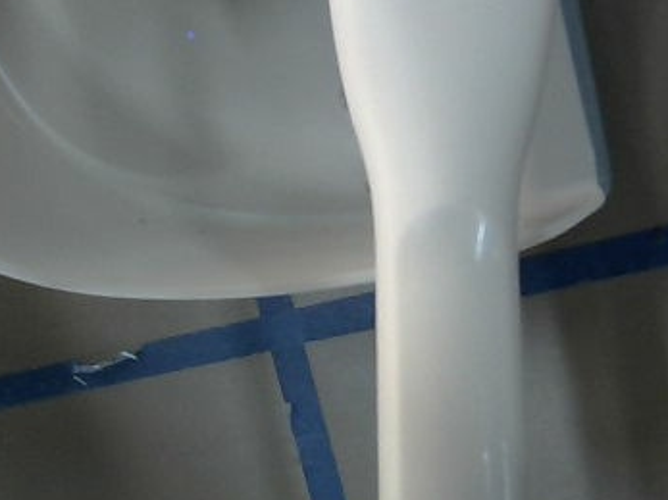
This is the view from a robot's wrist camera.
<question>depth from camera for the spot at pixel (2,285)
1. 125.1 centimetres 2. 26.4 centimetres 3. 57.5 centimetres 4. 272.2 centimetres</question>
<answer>2.</answer>
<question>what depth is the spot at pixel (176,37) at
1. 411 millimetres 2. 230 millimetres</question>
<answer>2.</answer>
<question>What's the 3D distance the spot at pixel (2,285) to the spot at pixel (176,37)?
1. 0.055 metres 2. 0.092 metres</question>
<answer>2.</answer>
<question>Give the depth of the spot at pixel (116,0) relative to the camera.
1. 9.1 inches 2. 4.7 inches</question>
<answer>1.</answer>
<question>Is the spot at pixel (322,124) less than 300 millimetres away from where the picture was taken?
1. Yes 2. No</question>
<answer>1.</answer>
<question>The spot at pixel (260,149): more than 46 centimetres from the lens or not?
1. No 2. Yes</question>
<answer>1.</answer>
